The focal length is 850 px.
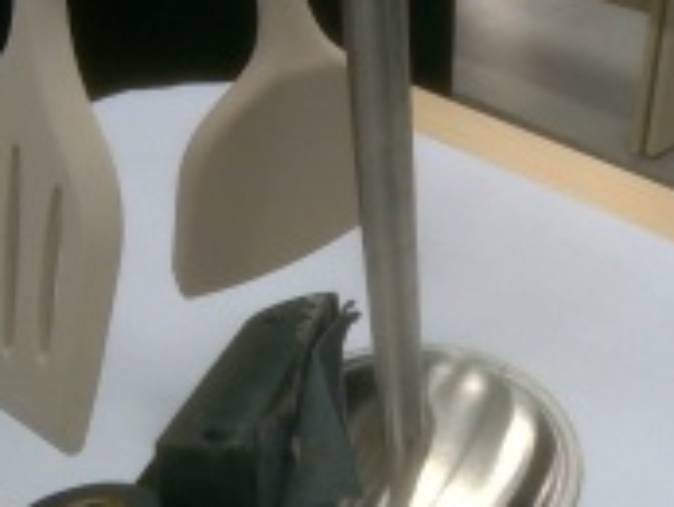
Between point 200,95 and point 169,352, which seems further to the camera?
point 200,95

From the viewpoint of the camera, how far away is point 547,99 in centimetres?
215.8

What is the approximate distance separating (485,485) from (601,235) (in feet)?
0.690

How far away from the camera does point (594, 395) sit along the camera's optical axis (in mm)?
382

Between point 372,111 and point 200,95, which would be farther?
point 200,95

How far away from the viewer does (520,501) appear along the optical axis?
1.085ft

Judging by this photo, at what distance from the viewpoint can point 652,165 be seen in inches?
75.50

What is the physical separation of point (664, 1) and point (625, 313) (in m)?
1.492

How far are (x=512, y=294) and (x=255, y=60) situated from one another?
0.728 feet

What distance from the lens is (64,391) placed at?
0.242 m

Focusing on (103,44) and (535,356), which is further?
(103,44)

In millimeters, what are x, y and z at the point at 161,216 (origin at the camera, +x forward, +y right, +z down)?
(535, -102, -22)

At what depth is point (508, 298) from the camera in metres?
0.447

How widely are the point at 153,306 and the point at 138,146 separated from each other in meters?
0.185

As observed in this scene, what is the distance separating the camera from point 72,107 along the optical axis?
0.226 metres

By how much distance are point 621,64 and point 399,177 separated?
2.253m

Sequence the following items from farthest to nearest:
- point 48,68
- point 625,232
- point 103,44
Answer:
point 103,44, point 625,232, point 48,68

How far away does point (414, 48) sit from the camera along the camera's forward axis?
1.529 m

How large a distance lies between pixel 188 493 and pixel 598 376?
0.351 metres

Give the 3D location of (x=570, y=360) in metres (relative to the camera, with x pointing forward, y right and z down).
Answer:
(0.402, 0.115, 0.053)

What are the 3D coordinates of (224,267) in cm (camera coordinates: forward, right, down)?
(32.0, -4.0, 0.5)

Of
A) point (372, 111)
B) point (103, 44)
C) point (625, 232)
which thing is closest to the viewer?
point (372, 111)

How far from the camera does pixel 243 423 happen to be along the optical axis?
73 millimetres
